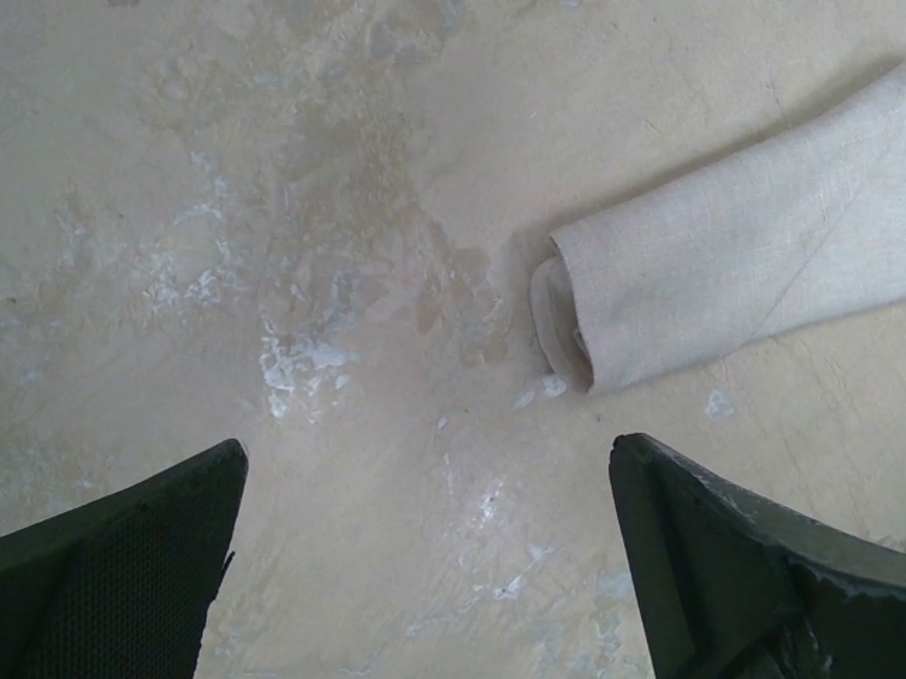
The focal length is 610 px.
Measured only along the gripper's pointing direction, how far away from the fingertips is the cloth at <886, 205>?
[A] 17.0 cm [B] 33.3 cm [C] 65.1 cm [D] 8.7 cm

[A] 17.0 cm

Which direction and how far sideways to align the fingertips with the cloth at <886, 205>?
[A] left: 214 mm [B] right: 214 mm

[B] right: 214 mm

